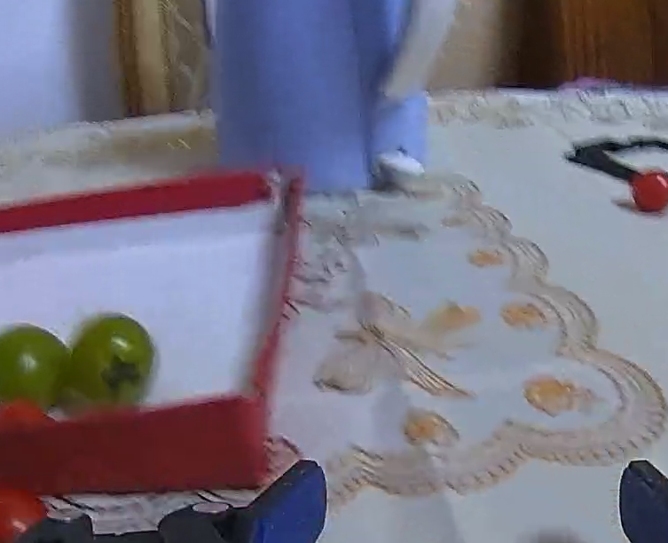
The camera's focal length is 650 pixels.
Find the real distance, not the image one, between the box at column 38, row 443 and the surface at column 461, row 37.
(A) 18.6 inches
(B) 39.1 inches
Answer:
B
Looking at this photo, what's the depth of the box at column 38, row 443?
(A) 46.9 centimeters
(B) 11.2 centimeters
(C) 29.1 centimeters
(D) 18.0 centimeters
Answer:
D
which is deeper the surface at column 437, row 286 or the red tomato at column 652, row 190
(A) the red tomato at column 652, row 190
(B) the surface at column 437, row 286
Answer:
A
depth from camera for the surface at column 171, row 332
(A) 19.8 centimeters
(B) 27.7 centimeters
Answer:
B
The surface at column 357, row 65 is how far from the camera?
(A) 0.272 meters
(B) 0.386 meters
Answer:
B
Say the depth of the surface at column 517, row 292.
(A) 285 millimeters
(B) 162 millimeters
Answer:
A
